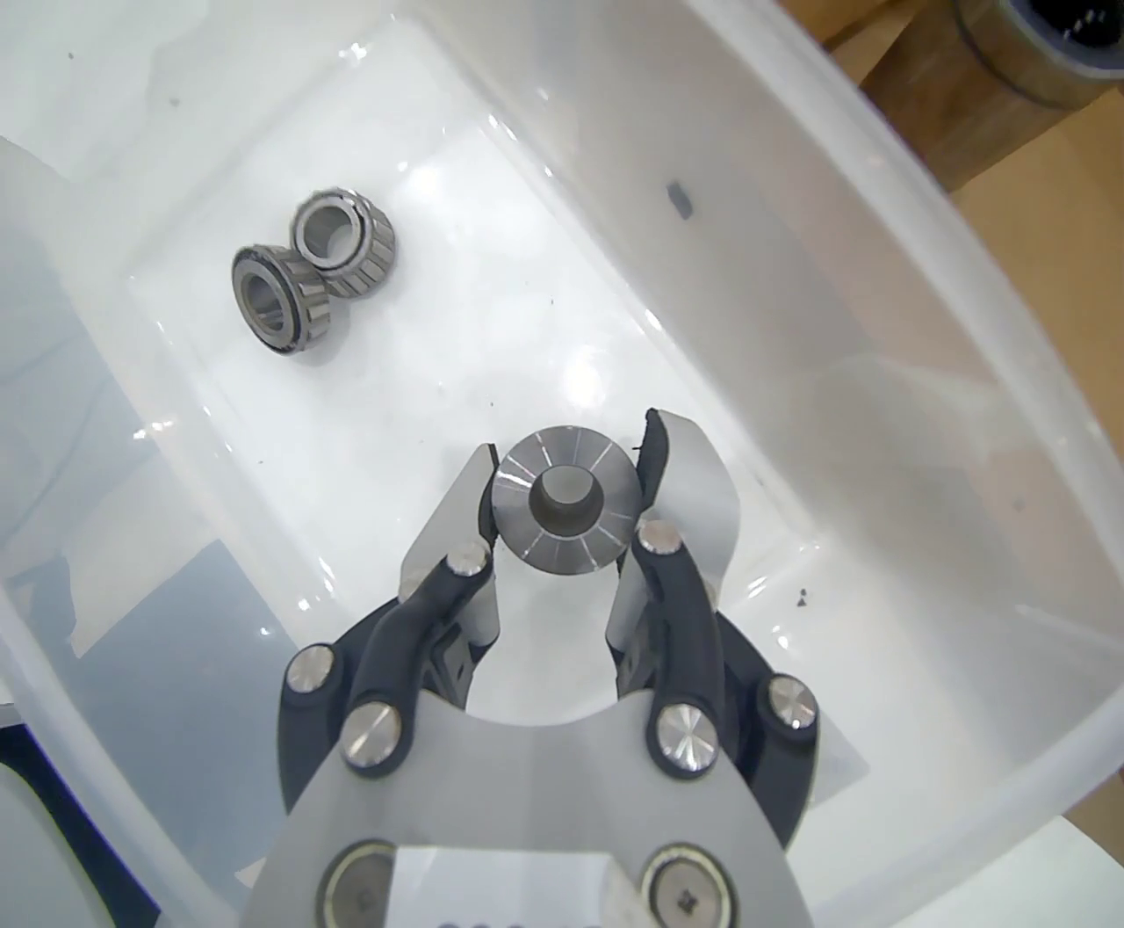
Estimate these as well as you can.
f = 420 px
**Question:** Measured from the camera, what are the coordinates of the metal cylinder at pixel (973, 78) along x right, y down, z forward? Please use cm.
**Answer:** (10.4, -9.0, 8.9)

**Question:** xyz of the small bearing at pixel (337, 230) relative to the camera, in cm, axes x right, y down, z forward.
**Answer:** (-8.3, -8.2, 15.9)

